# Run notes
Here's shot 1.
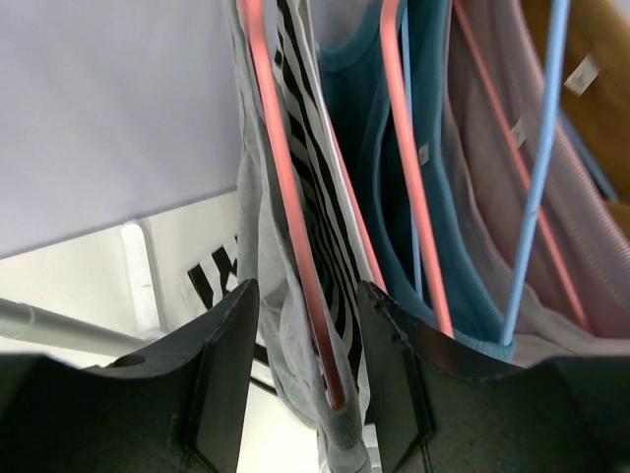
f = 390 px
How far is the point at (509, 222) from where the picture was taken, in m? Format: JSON {"result_m": 0.242}
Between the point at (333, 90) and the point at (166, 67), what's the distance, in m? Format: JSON {"result_m": 0.152}
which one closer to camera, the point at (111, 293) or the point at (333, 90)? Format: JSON {"result": "point at (333, 90)"}
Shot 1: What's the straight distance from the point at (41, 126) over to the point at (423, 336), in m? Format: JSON {"result_m": 0.415}
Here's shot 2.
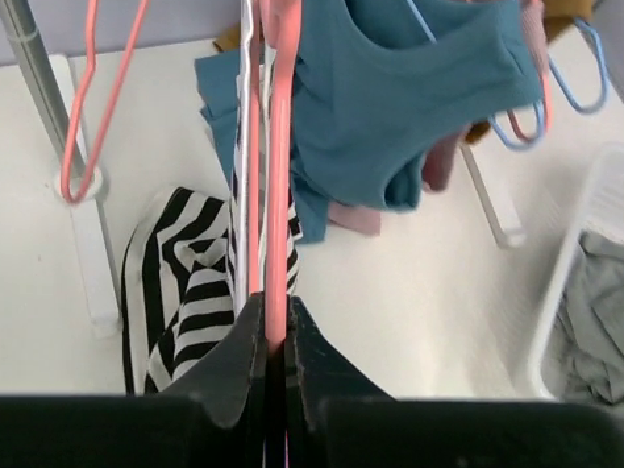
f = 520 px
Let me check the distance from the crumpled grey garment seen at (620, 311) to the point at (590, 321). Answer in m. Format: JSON {"result_m": 0.031}
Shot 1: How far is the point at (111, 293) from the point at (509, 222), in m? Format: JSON {"result_m": 0.495}
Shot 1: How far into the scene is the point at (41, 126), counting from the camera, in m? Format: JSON {"result_m": 0.361}
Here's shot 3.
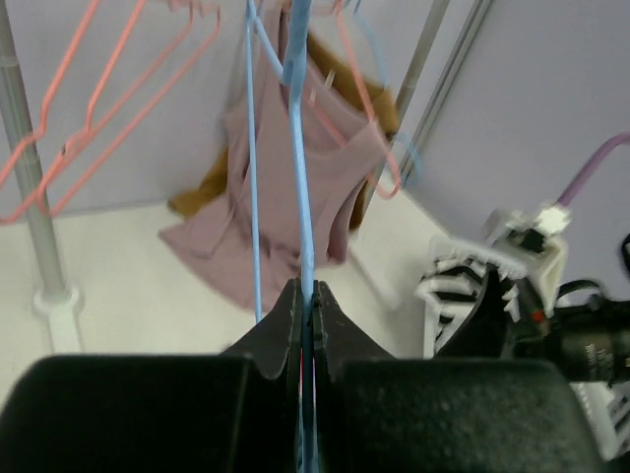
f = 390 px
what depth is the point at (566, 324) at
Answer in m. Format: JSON {"result_m": 0.269}
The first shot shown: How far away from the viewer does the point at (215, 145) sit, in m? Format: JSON {"result_m": 0.464}
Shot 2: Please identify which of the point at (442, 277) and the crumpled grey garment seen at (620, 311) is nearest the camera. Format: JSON {"result": "crumpled grey garment seen at (620, 311)"}
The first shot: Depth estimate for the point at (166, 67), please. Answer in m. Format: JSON {"result_m": 0.345}
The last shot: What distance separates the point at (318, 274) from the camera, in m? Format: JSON {"result_m": 0.725}
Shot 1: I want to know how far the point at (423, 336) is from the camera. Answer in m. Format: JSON {"result_m": 0.090}
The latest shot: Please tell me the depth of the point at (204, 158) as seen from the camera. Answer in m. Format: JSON {"result_m": 0.746}
